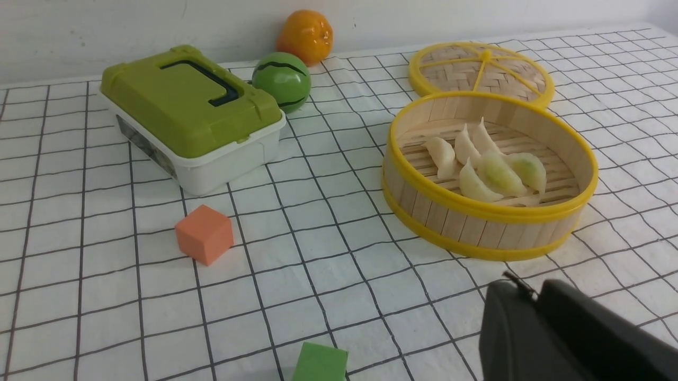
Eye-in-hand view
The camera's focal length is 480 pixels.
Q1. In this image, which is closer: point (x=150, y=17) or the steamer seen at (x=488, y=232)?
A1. steamer seen at (x=488, y=232)

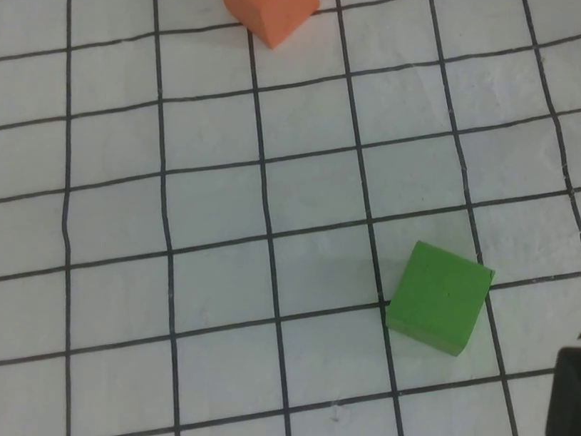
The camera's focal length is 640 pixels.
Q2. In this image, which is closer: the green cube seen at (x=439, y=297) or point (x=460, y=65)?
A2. green cube seen at (x=439, y=297)

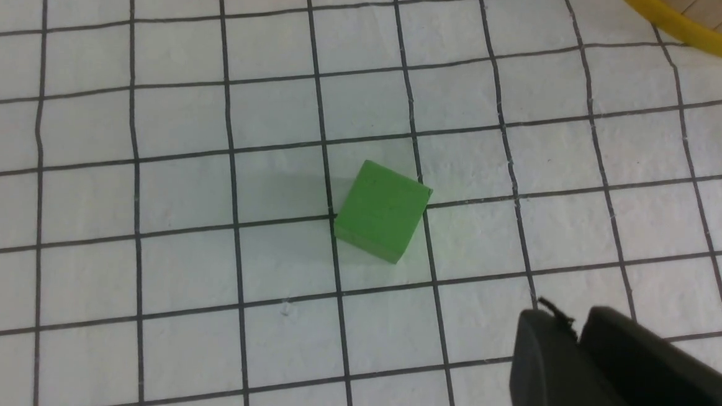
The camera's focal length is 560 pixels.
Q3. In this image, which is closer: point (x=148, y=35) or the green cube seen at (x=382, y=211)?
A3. green cube seen at (x=382, y=211)

